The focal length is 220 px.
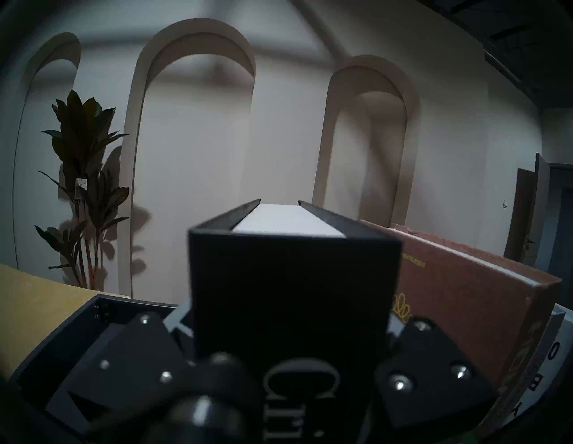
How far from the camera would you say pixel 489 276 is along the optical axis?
8.7 cm

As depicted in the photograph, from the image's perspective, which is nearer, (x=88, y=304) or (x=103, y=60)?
(x=88, y=304)

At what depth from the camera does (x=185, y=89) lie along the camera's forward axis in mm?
1433

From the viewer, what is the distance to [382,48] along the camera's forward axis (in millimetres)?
1409

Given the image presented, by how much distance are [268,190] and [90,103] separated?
113.8cm

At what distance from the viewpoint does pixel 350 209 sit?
177.8 cm

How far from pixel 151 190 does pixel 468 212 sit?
2633mm

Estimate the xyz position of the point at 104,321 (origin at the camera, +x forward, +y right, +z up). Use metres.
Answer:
(0.352, -0.335, -0.183)

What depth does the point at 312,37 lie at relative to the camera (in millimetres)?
1328

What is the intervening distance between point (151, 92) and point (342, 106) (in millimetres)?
1425

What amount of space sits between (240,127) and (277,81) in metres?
0.404

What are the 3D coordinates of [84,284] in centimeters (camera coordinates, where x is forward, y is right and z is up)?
(125.9, -135.5, -41.6)

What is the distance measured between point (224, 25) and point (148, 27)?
1.710 ft

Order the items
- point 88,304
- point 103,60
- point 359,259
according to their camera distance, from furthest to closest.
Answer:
point 103,60 > point 88,304 > point 359,259

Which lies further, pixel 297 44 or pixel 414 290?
pixel 297 44

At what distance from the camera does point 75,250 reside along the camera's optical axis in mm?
1153

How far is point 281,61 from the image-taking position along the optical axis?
132.8cm

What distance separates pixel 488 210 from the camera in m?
2.053

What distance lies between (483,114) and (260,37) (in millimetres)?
2053

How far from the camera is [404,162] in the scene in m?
1.723

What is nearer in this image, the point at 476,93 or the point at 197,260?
the point at 197,260

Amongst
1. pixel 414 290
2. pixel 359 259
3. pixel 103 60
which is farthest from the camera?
pixel 103 60

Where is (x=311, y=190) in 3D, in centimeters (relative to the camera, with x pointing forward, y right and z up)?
(150.1, 18.9, 22.9)
